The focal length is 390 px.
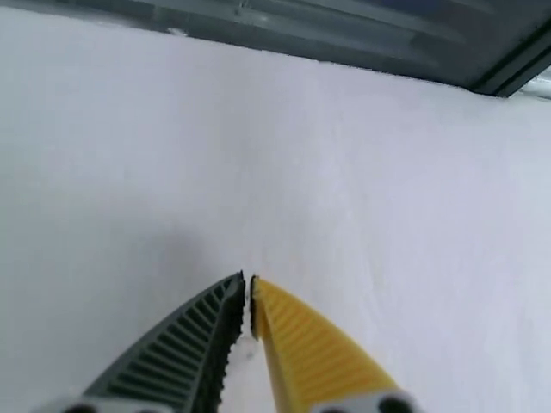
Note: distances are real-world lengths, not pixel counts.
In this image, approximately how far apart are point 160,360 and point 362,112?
0.20 metres

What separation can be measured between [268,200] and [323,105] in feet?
0.26

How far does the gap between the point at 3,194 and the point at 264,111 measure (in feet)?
0.43

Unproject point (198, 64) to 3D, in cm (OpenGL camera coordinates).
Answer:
(-4.4, 8.0, -21.8)

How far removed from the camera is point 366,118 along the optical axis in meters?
0.25

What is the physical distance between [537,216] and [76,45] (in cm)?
30.9

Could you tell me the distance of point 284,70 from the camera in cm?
23.9

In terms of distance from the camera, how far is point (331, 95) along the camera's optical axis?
0.804ft

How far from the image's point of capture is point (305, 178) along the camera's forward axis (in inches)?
8.44

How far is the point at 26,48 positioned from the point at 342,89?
17.4 cm

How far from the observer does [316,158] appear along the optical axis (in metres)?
0.22

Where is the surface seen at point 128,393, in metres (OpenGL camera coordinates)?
(-0.030, -0.038, -0.080)

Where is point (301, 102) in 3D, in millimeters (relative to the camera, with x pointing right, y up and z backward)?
(15, 63, -234)

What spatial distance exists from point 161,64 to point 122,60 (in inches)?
0.76

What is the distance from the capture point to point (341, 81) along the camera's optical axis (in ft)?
0.83

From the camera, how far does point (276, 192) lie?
8.06 inches

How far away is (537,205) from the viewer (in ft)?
0.92

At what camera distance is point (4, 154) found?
16.4 centimetres
